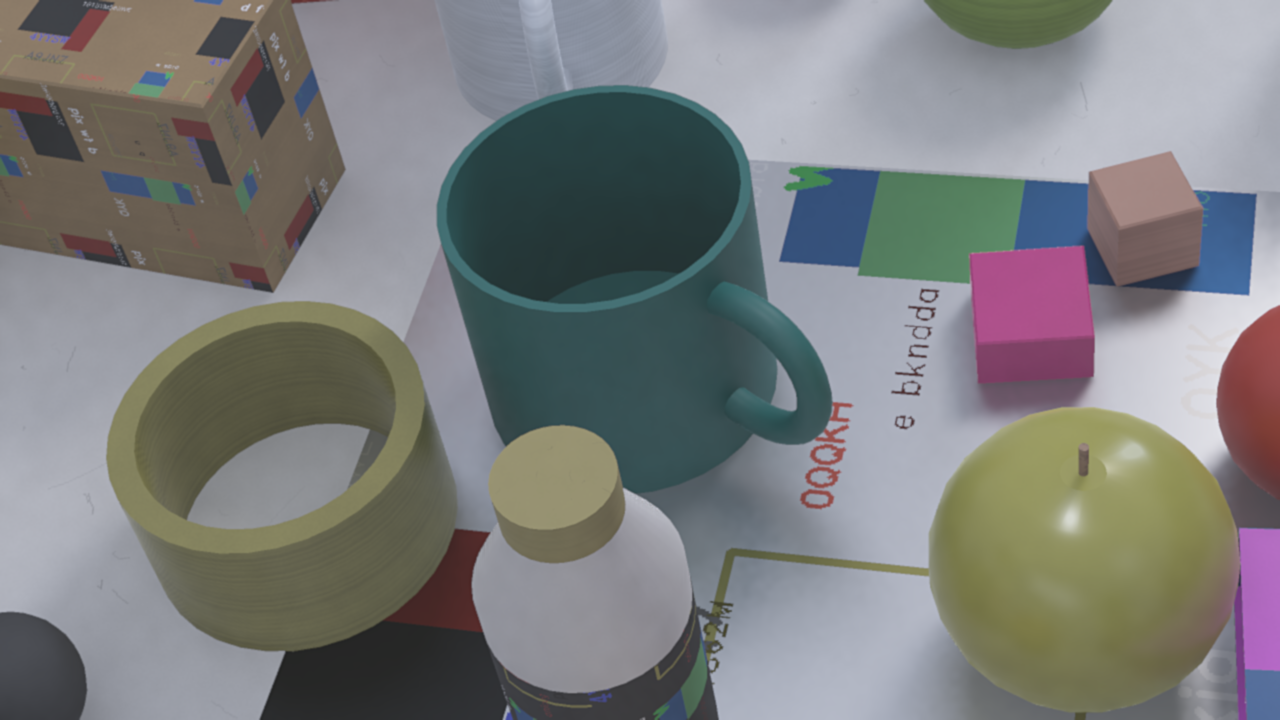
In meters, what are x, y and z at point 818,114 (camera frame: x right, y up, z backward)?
(0.060, 0.083, -0.759)

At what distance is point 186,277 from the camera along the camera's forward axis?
2.454 ft

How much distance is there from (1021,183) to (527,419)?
7.40 inches

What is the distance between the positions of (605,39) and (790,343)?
0.18 meters

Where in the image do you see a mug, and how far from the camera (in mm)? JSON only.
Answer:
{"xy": [613, 234], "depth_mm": 704}

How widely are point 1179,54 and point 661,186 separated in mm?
195

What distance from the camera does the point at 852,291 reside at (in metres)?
0.70

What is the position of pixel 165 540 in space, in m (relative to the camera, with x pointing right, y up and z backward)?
(-0.130, -0.049, -0.614)

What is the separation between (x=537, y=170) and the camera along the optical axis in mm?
676

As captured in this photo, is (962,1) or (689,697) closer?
(689,697)

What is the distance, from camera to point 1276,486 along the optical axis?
606 millimetres

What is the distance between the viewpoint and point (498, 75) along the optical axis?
0.76 meters

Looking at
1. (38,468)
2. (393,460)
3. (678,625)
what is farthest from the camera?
(38,468)

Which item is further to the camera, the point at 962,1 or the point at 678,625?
the point at 962,1

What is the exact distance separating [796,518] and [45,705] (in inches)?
8.50

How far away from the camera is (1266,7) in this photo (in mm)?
764

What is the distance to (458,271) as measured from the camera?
2.035 ft

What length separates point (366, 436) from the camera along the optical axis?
69.3 centimetres
